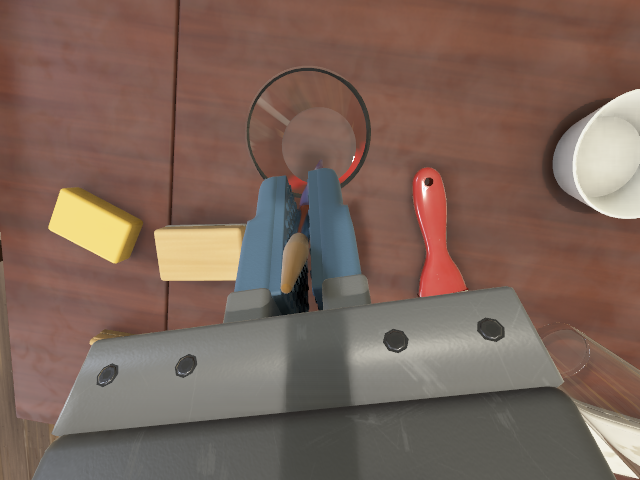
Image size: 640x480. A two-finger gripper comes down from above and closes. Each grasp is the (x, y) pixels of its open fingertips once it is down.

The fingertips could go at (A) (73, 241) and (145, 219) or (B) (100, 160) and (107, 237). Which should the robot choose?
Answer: A

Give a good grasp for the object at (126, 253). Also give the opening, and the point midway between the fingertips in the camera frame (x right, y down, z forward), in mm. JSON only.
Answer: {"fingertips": [[91, 252], [112, 194]], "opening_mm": 73, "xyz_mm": [-237, -17, 343]}

